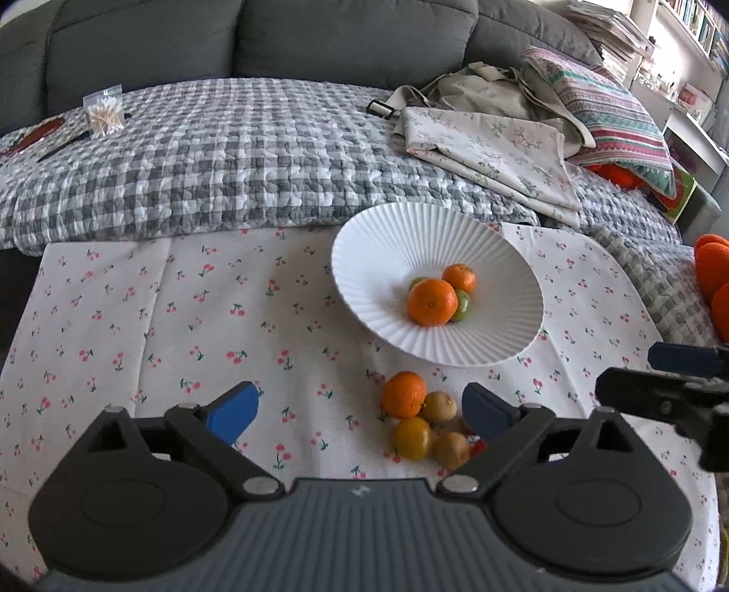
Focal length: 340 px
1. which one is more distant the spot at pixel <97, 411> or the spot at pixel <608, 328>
the spot at pixel <608, 328>
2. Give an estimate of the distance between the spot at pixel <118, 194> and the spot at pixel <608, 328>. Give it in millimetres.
617 mm
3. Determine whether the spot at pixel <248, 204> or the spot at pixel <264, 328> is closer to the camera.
the spot at pixel <264, 328>
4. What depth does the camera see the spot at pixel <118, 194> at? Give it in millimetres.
307 mm
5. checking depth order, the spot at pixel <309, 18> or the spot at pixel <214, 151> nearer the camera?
the spot at pixel <214, 151>
